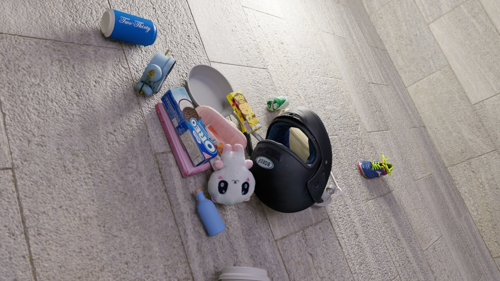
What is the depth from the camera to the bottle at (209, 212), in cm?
98.0
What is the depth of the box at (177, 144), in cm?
104.3
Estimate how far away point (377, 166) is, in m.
1.70
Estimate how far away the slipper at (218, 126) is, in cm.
111.7
